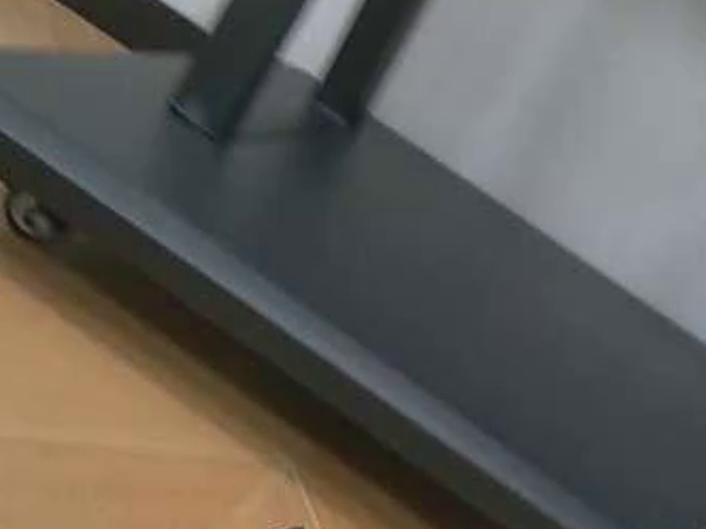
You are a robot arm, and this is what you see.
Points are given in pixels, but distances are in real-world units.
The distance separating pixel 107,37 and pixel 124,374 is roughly 21.3 in.
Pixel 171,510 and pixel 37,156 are 7.0 in apart.
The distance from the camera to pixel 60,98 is 18.6 in.
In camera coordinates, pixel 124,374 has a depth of 17.3 in.
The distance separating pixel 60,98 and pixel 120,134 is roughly 1.4 in.
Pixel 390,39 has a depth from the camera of 26.6 in.
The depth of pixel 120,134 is 18.5 in.
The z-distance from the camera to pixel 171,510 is 14.6 in.
